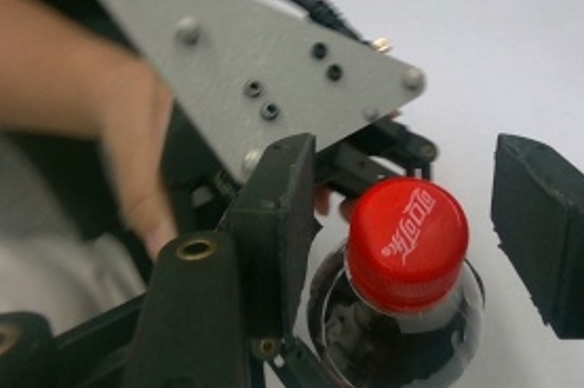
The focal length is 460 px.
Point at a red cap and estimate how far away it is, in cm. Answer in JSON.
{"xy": [407, 243], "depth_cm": 9.4}
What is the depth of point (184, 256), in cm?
6.8
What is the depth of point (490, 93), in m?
0.396
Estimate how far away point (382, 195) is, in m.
0.105
